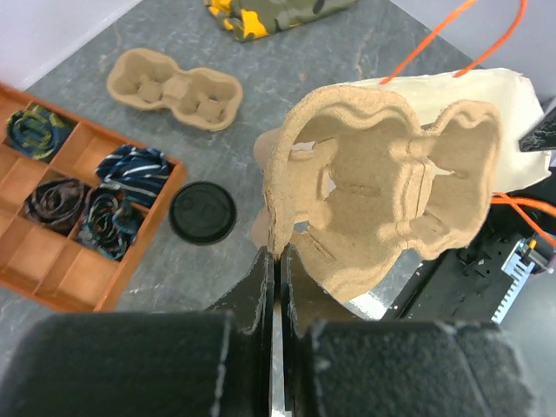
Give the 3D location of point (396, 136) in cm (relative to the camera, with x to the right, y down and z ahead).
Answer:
(6.0, -3.9, 18.0)

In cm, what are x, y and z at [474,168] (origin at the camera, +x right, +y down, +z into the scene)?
(12.9, -2.7, 22.8)

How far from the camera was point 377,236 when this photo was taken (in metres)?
0.188

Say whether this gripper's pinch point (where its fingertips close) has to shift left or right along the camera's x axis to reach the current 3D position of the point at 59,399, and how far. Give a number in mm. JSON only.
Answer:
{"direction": "left", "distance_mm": 18}

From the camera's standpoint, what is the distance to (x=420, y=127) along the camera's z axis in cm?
17.8

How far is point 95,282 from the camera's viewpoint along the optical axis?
50.5 cm

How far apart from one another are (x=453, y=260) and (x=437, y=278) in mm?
44

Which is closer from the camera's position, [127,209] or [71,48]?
[127,209]

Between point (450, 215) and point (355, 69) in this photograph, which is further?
point (355, 69)

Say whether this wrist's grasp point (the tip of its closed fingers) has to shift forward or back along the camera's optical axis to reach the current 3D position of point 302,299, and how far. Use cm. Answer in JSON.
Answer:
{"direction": "back", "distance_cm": 6.2}

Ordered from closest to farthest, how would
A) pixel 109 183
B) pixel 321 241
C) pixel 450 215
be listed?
1. pixel 321 241
2. pixel 450 215
3. pixel 109 183

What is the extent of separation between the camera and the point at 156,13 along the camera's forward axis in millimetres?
641

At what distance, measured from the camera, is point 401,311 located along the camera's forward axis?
1.763ft

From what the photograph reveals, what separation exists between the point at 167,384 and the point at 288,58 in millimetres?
679

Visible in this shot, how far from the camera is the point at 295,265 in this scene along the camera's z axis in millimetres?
117

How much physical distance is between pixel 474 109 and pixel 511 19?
58.7 centimetres

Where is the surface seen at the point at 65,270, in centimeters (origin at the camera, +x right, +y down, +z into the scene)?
(-32.2, 9.0, 49.9)

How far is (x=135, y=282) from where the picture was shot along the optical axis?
1.687ft

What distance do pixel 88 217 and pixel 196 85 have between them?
0.278m

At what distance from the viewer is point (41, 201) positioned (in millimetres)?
465

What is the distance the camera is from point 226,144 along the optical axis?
584mm

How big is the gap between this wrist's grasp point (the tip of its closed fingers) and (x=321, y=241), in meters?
0.046

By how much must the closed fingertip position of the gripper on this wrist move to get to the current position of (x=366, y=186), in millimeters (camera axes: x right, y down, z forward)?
(49, -32, 44)

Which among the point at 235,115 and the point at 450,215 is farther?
the point at 235,115

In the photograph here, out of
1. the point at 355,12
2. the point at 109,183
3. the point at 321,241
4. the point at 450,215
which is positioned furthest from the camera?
the point at 355,12

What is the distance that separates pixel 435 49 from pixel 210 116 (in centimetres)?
46.6

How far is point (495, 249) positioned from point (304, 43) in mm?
507
